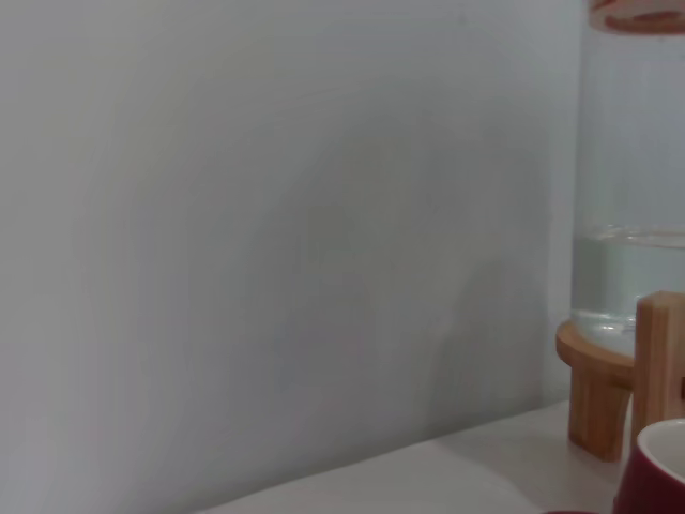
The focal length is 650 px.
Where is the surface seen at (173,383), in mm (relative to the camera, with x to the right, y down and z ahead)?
(-94, 73, 384)

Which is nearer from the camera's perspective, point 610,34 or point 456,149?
point 610,34

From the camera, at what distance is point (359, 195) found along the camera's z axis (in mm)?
432

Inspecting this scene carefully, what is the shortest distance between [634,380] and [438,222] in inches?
7.66

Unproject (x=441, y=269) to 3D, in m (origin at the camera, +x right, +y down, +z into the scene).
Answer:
(0.078, 0.007, 0.478)

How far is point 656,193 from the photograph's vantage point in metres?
0.34

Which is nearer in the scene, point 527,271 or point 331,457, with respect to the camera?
point 331,457

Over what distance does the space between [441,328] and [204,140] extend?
225mm

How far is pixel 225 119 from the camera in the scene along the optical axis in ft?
1.24

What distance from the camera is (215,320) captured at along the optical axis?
0.39 metres

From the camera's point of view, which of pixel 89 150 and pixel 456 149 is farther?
pixel 456 149

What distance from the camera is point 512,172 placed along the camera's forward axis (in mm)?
500

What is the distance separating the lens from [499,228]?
0.50 meters

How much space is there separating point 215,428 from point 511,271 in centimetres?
25.8

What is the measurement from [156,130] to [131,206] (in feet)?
0.14

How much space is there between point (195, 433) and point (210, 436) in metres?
0.01

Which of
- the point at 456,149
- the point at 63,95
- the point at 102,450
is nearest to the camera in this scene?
the point at 63,95

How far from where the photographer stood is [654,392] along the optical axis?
29.8cm

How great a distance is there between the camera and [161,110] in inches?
14.10

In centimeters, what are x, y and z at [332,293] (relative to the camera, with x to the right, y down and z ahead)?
(-0.2, 2.3, 43.2)

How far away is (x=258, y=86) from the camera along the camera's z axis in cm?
38.5

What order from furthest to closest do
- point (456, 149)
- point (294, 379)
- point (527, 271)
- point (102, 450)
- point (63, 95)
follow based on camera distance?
point (527, 271) > point (456, 149) > point (294, 379) > point (102, 450) > point (63, 95)

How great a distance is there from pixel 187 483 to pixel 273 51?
26.3 cm
